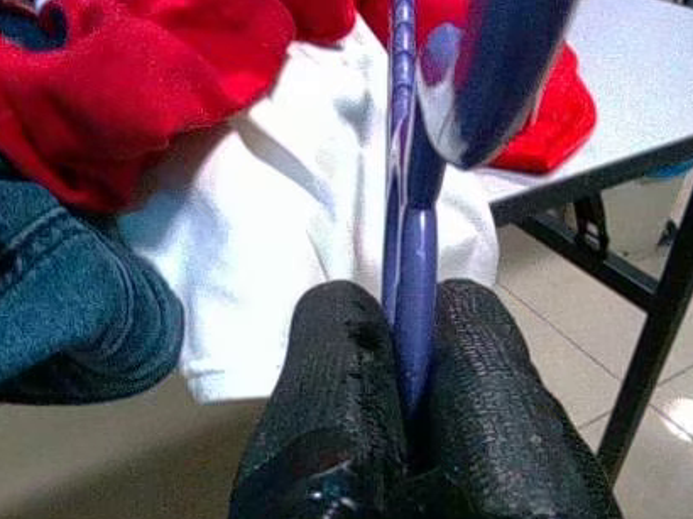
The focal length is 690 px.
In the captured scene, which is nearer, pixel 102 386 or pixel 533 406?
pixel 533 406

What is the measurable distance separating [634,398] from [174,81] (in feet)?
2.331

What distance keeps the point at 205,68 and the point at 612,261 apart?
0.617 metres

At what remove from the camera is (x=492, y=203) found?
30.8cm

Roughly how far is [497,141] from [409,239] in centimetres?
3.0

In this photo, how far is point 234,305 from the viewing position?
0.215 metres

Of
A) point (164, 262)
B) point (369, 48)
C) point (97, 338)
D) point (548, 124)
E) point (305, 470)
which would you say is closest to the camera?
point (305, 470)

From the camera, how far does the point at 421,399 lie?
0.075m

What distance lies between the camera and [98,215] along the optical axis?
22.3 cm

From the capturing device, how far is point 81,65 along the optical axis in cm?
18.7

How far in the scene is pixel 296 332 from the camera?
0.080 meters

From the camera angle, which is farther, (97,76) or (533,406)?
(97,76)

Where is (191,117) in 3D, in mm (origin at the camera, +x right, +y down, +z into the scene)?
(-47, -43, 206)

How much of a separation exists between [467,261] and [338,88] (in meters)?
0.091

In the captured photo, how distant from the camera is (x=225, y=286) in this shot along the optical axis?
0.217m

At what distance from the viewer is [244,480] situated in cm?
6.3

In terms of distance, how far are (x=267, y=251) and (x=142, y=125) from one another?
57 mm

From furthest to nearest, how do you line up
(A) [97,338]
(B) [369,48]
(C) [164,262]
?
(B) [369,48], (C) [164,262], (A) [97,338]

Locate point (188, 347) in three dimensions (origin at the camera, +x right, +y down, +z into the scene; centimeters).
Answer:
(-5.0, 2.8, 21.3)

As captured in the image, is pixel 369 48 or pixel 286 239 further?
pixel 369 48

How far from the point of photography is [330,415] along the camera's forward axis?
0.206 feet

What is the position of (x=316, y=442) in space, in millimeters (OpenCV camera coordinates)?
(-3, 16, 60)

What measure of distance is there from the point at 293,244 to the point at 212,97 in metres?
0.054
